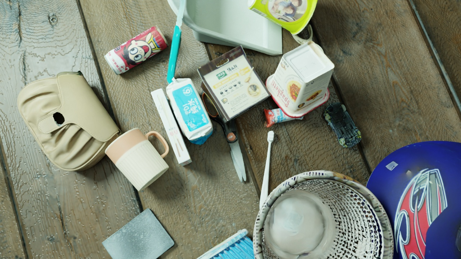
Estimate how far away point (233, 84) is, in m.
0.679
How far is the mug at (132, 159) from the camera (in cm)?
69.0
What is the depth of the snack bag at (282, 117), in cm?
73.3
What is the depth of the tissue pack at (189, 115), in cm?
69.4
